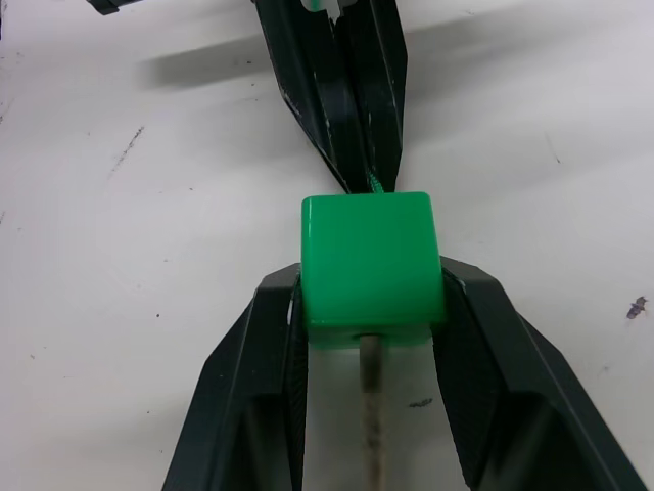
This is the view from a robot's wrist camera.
Prompt: Please tell me the depth of the shiny green cube block near (x=370, y=261) as seen from the camera. Report lengths in cm. Leave out the unit.
Response: 8.0

Prompt: Range to the point at (x=139, y=201)? Report lengths in cm. Leave out the unit.
Response: 11.9

Prompt: If I drew a straight line from the shiny green cube block near (x=370, y=261) to the point at (x=114, y=138), how long would it be? Report lengths in cm. Leave out the unit.
Response: 9.9

Prompt: How much farther from the viewer is the point at (x=114, y=138) than the point at (x=586, y=291)? Report lengths in cm. Leave out the unit.
Response: 2.7

Prompt: Of the two, the point at (x=320, y=365) and the point at (x=11, y=131), which is closest to the camera?
Response: point at (x=320, y=365)

